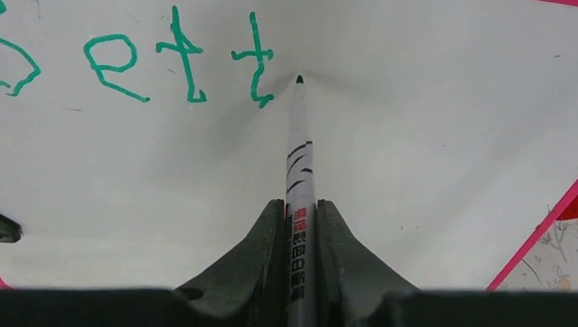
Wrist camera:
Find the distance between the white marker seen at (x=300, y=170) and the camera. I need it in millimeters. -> That's 142 mm.
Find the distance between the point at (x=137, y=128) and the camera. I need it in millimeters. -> That's 218 mm.
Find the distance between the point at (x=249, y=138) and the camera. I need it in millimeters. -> That's 221 mm.
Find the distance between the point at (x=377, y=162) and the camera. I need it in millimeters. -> That's 231 mm.
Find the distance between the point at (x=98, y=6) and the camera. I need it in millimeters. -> That's 176 mm.
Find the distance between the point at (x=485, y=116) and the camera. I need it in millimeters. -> That's 209 mm.
